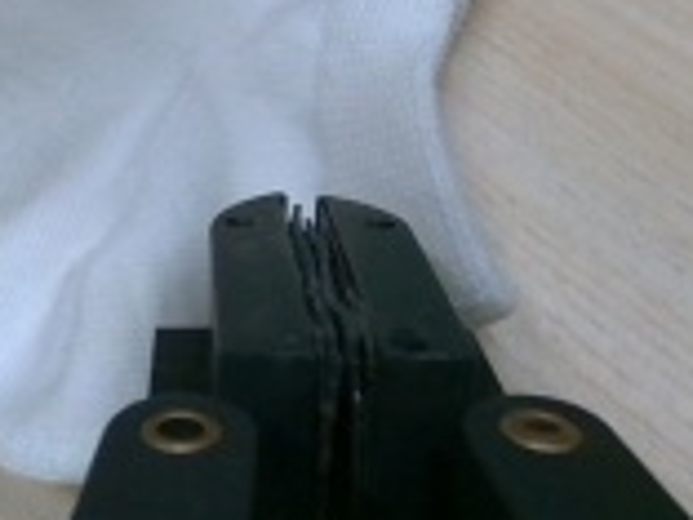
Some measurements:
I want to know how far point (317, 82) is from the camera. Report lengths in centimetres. 11.7 centimetres
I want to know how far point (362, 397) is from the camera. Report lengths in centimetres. 7.5 centimetres
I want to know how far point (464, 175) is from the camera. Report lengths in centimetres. 12.5 centimetres
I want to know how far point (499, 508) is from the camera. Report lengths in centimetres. 6.5 centimetres
